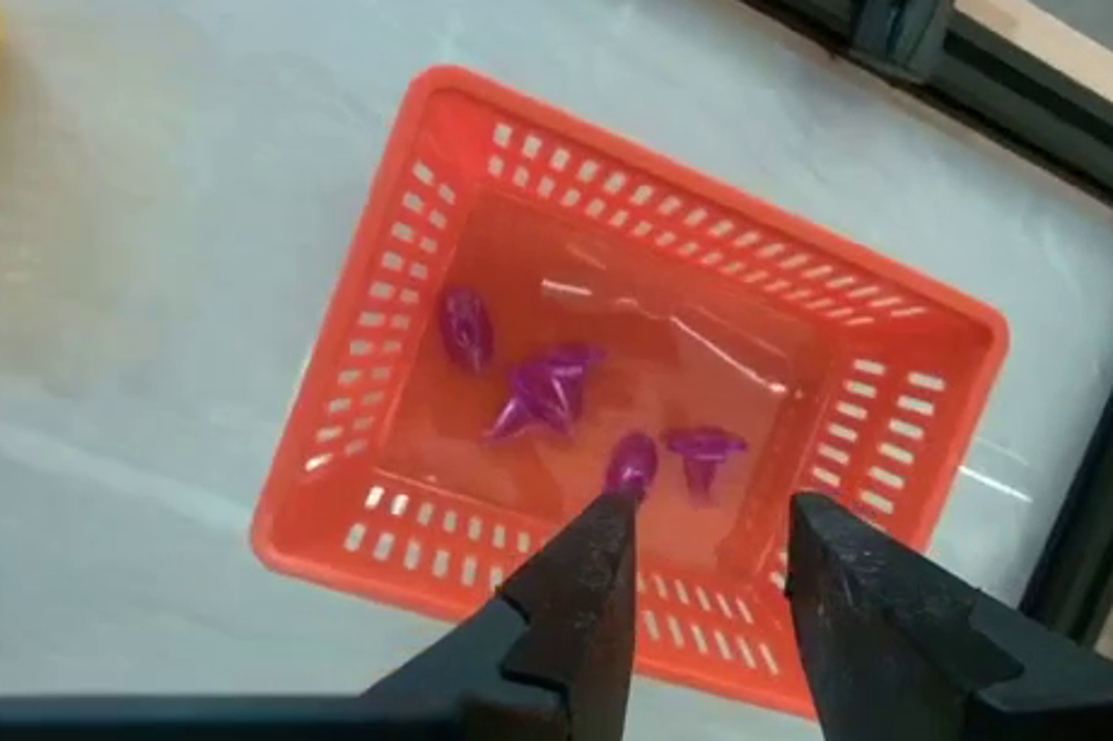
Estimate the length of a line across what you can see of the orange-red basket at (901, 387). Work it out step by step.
Actual size ≈ 15.2 cm
Opposite edges: (330, 305), (937, 522)
Apparent size = √((937 − 330)² + (522 − 305)²) = 645 px
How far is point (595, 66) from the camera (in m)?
0.222
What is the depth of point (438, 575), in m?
0.185
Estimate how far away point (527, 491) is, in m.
0.231
